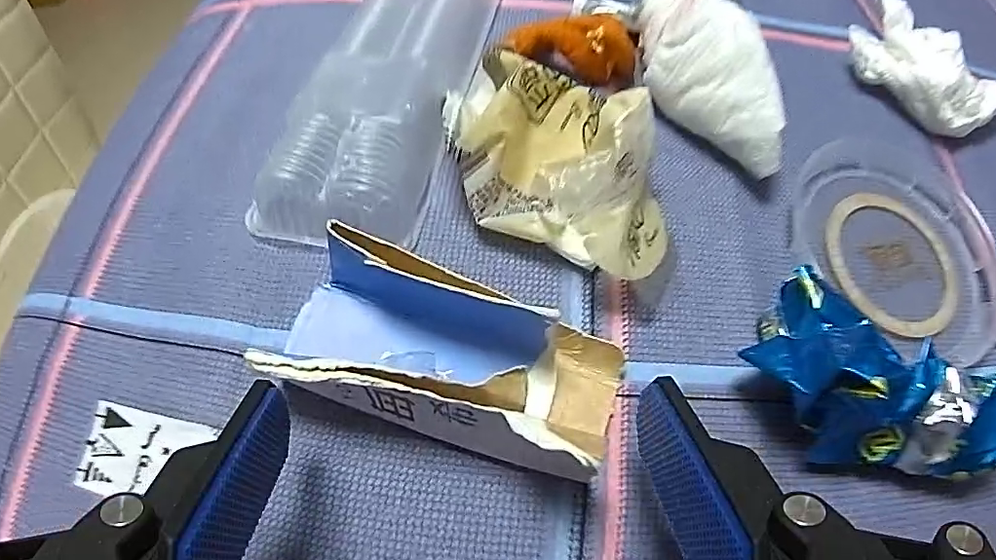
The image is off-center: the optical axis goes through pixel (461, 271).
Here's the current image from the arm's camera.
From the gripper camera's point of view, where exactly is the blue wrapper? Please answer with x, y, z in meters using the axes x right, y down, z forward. (0.107, 0.040, 0.106)
